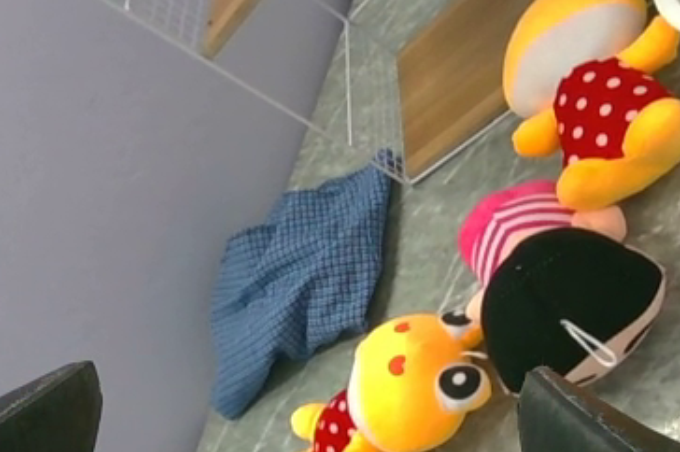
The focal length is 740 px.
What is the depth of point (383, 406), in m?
0.532
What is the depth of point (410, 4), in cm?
87.1
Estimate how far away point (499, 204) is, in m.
0.529
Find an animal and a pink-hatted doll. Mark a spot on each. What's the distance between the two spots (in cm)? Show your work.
Animal: pixel (417, 383), depth ≈ 52.5 cm
Pink-hatted doll: pixel (516, 211), depth ≈ 51.3 cm
Offset across the image ≈ 13.9 cm
Depth offset = 52.5 - 51.3 = 1.2 cm
Distance = sqrt(offset across the image^2 + depth offset^2) = sqrt(13.9^2 + 1.2^2) = 14.0 cm
